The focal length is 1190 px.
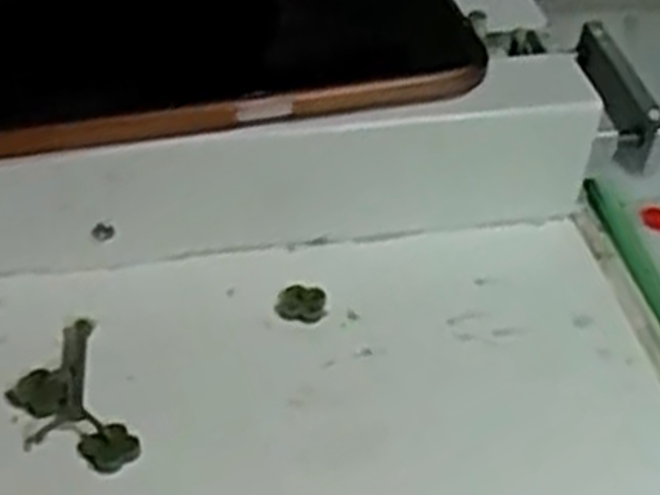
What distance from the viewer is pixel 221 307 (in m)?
0.35

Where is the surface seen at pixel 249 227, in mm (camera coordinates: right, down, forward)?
(-25, -6, 361)

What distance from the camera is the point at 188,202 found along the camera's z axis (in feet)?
1.15

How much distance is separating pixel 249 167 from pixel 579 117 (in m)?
0.10

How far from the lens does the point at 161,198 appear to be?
1.134 ft

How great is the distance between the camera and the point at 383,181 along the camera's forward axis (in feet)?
1.19

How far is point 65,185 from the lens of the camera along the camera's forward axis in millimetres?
334

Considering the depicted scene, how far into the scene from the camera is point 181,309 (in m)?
0.34

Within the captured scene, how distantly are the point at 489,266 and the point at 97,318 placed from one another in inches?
4.78

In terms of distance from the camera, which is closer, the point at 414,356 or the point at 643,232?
the point at 414,356

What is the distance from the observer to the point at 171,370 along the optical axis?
331 mm

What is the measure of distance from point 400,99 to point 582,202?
8.0 centimetres

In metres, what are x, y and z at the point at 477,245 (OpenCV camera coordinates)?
(0.046, 0.000, 0.378)

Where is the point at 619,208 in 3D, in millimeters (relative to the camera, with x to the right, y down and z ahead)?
(92, -12, 384)

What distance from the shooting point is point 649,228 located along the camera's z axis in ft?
1.24

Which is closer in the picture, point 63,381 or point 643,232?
point 63,381

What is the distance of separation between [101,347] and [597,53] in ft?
0.66

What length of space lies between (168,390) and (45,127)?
7.9cm

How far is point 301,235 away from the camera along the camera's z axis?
36.8 cm

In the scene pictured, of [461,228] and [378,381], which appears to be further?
[461,228]

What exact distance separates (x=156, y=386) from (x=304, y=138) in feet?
0.27
